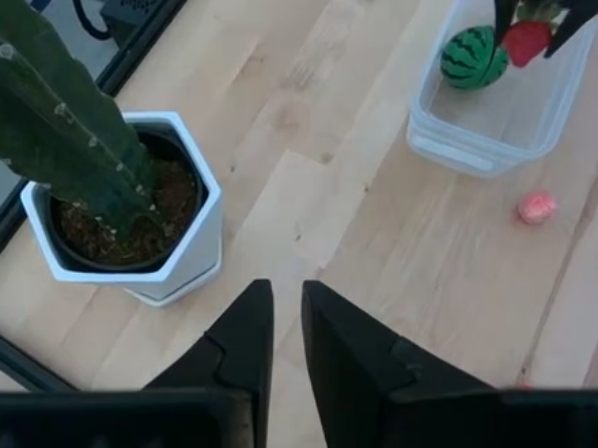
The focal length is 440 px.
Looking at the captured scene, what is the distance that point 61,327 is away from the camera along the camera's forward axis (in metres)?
0.399

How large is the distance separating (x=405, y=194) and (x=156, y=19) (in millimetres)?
346

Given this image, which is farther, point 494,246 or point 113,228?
point 494,246

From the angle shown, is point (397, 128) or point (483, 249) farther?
point (397, 128)

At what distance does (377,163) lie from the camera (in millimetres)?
458

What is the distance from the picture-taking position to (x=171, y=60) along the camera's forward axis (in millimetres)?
495

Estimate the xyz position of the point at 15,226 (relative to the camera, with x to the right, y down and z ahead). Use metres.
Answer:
(-0.296, 0.002, 0.428)

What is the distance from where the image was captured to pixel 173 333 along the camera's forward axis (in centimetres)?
40.1

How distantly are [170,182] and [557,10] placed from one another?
0.994 ft

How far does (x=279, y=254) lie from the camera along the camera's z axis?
427 millimetres

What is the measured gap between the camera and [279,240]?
1.414 ft

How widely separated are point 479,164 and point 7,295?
48.0cm

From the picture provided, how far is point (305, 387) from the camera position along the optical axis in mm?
391

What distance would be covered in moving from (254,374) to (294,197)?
15.15 inches

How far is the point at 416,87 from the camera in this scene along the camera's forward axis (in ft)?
1.594

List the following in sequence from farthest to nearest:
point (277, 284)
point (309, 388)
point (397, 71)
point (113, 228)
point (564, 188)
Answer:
point (397, 71) → point (564, 188) → point (277, 284) → point (309, 388) → point (113, 228)

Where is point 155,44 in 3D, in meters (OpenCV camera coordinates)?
(-0.169, -0.212, 0.501)

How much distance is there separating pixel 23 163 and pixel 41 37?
0.181 ft

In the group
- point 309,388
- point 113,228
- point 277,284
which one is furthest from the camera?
point 277,284

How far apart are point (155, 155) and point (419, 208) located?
0.840 feet

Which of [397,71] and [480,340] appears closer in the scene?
[480,340]

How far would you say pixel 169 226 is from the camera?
1.008ft

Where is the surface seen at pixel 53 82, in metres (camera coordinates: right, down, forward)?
(-0.098, -0.057, 0.165)
